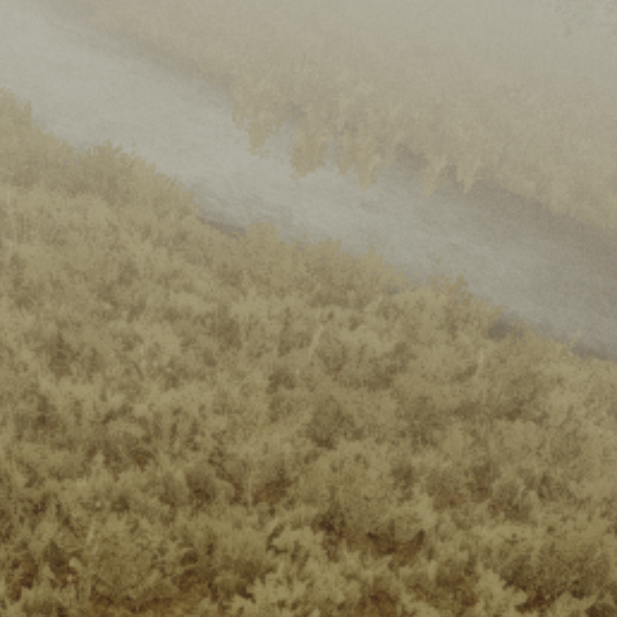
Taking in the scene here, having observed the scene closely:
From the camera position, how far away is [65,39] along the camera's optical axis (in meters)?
15.6

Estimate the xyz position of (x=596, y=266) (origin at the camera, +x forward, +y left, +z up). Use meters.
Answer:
(11.62, -4.38, 0.56)

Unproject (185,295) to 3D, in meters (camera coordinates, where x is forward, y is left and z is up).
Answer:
(7.22, 1.10, 0.06)

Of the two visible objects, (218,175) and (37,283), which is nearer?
(37,283)

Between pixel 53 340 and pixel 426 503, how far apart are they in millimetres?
3408

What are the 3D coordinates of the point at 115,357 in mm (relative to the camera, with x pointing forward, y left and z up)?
(6600, 1604, -466)

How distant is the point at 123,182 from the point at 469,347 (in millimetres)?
4386

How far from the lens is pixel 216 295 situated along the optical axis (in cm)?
753

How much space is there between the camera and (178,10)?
17159mm

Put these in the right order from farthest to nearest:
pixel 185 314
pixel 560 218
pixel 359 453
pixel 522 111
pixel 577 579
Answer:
pixel 522 111 > pixel 560 218 > pixel 185 314 > pixel 359 453 > pixel 577 579

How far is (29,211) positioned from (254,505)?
13.5 feet

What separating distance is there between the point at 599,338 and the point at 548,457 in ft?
12.6

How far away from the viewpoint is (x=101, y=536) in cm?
443

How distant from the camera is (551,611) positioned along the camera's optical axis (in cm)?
493

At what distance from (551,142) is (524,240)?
4.23m

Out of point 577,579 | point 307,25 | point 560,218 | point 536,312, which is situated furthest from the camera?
point 307,25

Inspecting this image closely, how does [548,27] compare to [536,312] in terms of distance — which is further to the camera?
[548,27]

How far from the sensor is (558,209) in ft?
44.0

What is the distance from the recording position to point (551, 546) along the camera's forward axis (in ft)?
17.5

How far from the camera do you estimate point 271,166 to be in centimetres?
1232

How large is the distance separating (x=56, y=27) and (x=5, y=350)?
464 inches

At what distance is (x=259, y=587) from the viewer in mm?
4286
